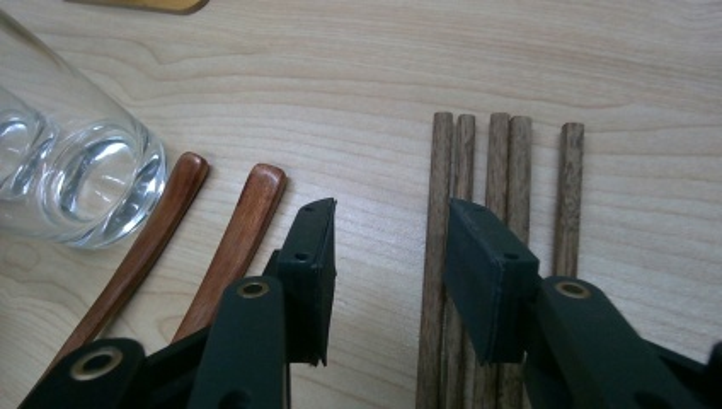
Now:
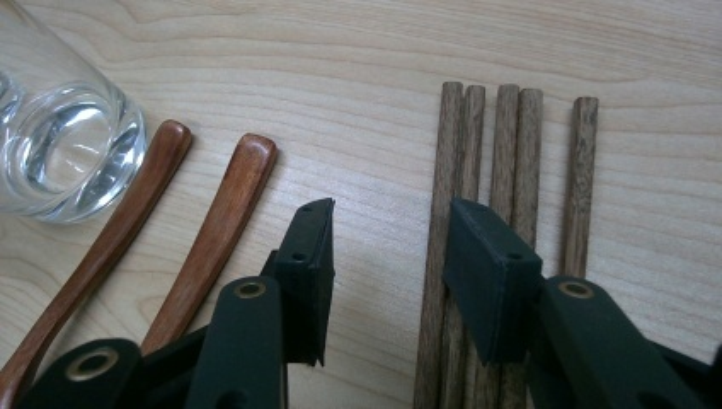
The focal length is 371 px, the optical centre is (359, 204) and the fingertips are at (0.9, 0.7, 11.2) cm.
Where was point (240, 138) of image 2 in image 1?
[252, 168]
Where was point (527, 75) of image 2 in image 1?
[517, 103]
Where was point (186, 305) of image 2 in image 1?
[202, 324]
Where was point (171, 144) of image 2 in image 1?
[189, 173]
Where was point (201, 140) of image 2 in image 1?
[217, 170]
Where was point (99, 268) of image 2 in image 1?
[123, 290]
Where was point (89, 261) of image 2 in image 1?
[114, 284]
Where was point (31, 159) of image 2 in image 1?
[64, 190]
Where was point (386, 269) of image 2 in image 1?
[388, 288]
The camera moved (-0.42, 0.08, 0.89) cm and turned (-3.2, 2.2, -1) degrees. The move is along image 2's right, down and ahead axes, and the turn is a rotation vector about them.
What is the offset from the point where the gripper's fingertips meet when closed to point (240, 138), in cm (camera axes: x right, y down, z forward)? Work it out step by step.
In image 1: (252, 168)
Lens distortion: small
With the camera's turn undone = (252, 168) rotated by (3.2, -2.2, 1) degrees = (236, 144)
Disparity in y = 144 - 138 = 6 px, too small to triangulate
Depth ≈ 14.0 cm
Right of the camera = (x - centre x) * depth / focal length = (240 - 359) * 14.0 / 371 = -4.5 cm
Down from the camera = (y - centre y) * depth / focal length = (138 - 204) * 14.0 / 371 = -2.5 cm
From the fingertips = (right, down, depth) - fingertips = (-4.5, -2.5, 14.0) - (0.9, 0.7, 11.2) = (-5.4, -3.2, 2.8) cm
Between the fingers? no
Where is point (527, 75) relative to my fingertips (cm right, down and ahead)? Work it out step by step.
In image 1: (517, 103)
Lens distortion: small
With the camera's turn undone = (517, 103) rotated by (3.2, -2.2, 1) degrees = (505, 85)
Disparity in x = 505 - 527 = -22 px
Pixels from centre = 505 - 359 = 146 px
Depth = (focal length * move right - pixels from centre * move ahead) / disparity = (371 * (-0.42) - 146 * 0.89) / (-22) = (-155.82 - 129.94) / (-22) = -285.76 / (-22) = 13.0 cm
Right of the camera = (x - centre x) * depth / focal length = (527 - 359) * 13.0 / 371 = 5.9 cm
Down from the camera = (y - centre y) * depth / focal length = (75 - 204) * 13.0 / 371 = -4.5 cm
From the fingertips = (right, down, depth) - fingertips = (5.9, -4.5, 13.0) - (0.9, 0.7, 11.2) = (5.0, -5.2, 1.8) cm
Between the fingers? no
